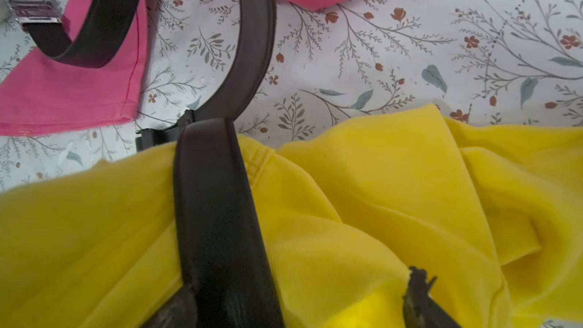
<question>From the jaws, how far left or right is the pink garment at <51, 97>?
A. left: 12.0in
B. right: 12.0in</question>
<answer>A. left: 12.0in</answer>
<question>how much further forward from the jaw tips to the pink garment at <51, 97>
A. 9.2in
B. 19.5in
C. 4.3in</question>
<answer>A. 9.2in</answer>
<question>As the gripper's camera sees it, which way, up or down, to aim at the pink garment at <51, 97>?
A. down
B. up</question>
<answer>B. up</answer>
